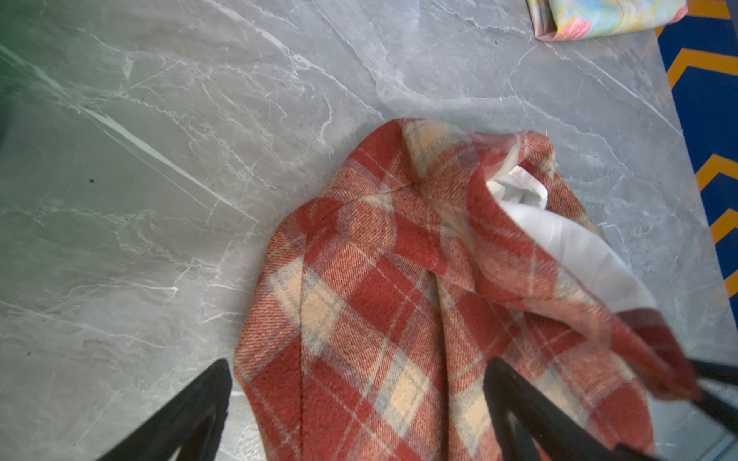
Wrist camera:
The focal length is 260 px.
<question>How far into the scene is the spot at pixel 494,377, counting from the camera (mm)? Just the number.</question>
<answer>90</answer>
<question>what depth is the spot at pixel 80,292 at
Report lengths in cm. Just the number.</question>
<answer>16.6</answer>
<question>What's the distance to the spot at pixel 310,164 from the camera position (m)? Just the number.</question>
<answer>0.218</answer>
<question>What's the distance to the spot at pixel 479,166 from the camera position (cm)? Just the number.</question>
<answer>17.1</answer>
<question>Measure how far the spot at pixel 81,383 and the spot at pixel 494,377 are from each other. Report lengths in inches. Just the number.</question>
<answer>9.3</answer>
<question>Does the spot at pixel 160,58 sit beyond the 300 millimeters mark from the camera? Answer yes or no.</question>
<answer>No.</answer>
